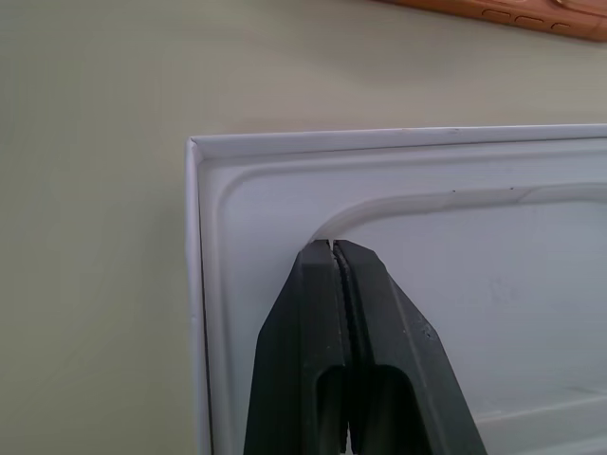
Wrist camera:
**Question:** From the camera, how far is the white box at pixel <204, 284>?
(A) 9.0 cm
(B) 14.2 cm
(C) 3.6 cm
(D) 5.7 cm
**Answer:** A

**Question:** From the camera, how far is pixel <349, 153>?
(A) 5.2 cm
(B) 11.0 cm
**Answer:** B

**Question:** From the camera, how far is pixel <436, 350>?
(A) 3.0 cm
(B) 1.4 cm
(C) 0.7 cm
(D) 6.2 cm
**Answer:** D

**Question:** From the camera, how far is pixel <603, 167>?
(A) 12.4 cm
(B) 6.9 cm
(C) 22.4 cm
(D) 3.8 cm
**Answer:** A

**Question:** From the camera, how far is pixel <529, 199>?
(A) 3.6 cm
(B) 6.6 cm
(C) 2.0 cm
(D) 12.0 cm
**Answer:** D

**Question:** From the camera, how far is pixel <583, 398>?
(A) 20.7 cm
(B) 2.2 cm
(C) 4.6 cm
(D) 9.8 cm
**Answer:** D

